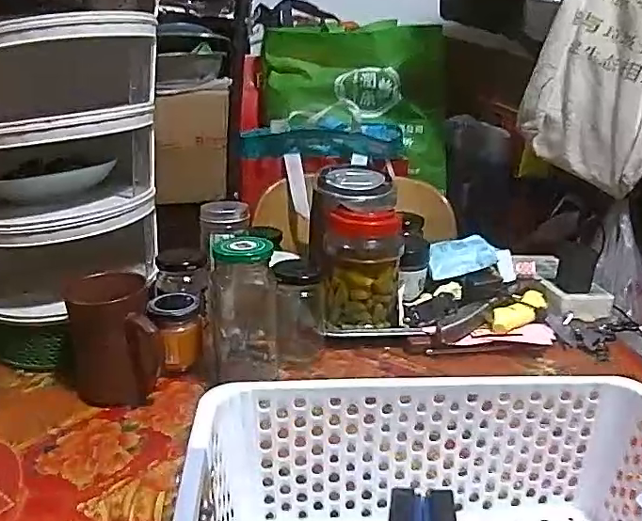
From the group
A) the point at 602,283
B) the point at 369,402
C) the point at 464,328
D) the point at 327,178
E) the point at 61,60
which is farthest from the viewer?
the point at 602,283

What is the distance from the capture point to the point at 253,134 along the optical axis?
44.29 inches

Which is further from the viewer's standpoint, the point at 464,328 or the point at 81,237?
the point at 464,328

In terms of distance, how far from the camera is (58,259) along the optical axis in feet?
1.891

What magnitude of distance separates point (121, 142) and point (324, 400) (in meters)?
0.390

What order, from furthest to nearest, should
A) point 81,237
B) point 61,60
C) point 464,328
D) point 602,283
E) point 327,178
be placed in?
point 602,283, point 327,178, point 464,328, point 81,237, point 61,60

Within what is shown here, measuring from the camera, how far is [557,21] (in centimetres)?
81.5

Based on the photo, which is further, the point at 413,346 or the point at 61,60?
the point at 413,346

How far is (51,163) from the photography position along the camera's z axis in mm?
592

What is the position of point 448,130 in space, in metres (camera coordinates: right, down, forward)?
(0.268, -0.289, 1.221)

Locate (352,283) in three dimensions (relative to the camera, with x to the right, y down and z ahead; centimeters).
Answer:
(3.7, 2.7, 67.5)

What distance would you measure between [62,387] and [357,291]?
352mm

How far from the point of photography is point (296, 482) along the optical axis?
0.377m

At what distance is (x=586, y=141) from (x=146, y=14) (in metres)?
0.681

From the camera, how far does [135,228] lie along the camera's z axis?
633 millimetres

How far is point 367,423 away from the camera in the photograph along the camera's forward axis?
369mm

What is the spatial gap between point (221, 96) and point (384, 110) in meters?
0.325

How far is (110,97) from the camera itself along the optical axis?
563 millimetres

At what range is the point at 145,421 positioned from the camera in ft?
1.694

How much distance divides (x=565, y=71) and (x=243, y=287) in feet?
2.084

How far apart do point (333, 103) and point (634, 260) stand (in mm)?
632

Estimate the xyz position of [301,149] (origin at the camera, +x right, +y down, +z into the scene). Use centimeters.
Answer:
(-4.1, -21.5, 111.4)

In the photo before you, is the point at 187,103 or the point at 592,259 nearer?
the point at 592,259
